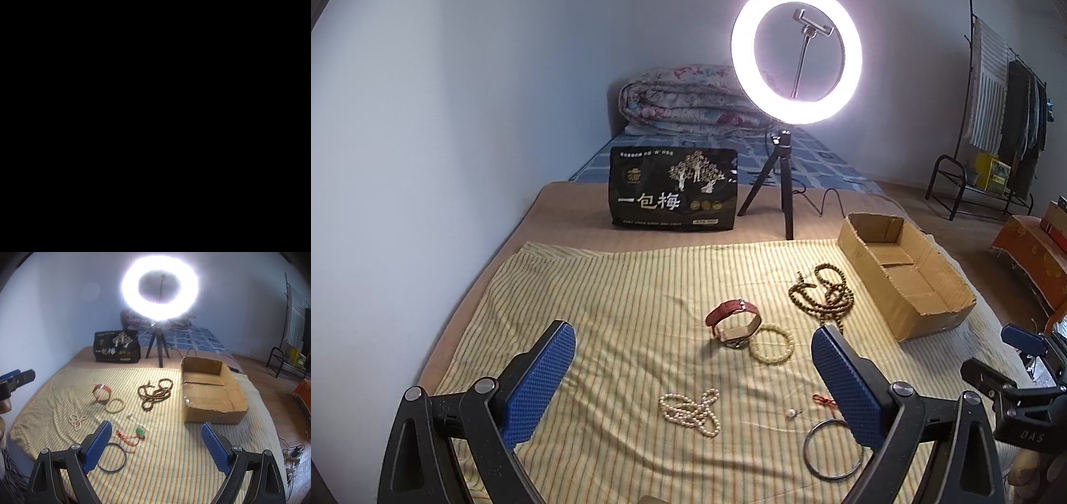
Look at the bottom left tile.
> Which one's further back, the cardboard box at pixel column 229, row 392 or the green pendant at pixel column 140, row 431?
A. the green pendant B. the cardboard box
B. the cardboard box
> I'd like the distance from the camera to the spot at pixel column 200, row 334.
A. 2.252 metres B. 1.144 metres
B. 1.144 metres
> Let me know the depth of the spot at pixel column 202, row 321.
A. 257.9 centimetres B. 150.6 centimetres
B. 150.6 centimetres
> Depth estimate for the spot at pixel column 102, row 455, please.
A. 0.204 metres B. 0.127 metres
A. 0.204 metres
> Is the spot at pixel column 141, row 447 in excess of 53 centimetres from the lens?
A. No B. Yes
A. No
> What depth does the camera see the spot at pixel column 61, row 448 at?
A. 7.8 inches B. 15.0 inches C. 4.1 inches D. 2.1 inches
A. 7.8 inches
